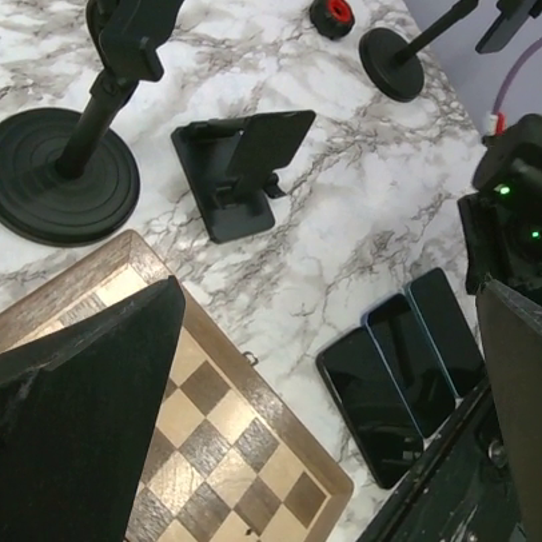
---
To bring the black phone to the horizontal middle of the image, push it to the left.
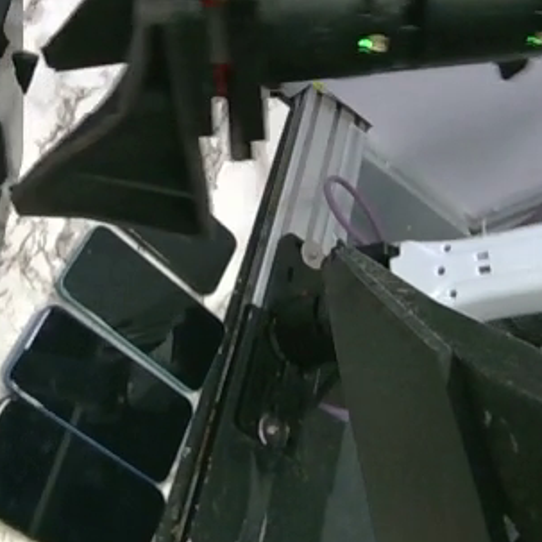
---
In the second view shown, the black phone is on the left.
